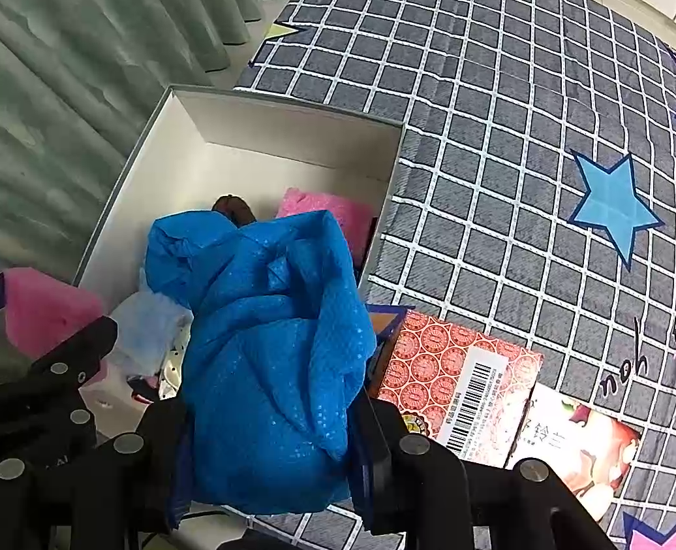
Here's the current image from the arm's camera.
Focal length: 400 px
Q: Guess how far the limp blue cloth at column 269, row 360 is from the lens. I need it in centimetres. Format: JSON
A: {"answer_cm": 8.3}
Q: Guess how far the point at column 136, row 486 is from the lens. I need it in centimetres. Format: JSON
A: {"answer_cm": 6.4}
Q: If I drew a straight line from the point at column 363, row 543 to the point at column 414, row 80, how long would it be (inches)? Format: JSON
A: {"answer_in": 17.6}
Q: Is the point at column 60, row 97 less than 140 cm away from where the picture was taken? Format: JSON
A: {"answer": true}
